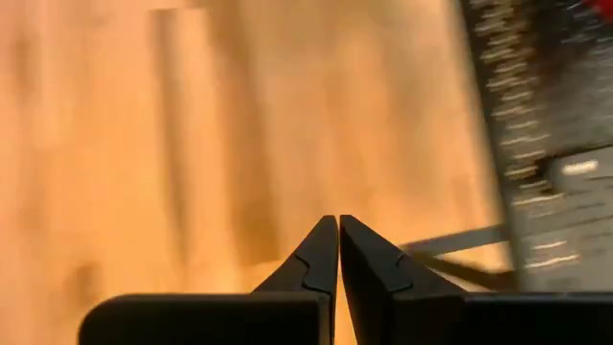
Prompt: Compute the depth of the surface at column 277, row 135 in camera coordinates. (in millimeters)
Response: 291 mm

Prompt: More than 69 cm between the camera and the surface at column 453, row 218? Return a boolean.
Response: false

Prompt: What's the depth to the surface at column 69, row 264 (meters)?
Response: 0.230 m

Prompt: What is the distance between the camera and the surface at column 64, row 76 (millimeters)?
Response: 248 mm

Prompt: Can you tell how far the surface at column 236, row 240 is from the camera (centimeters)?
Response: 25.9 cm

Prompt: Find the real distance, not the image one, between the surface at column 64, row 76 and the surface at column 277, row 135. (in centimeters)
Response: 17.8 cm

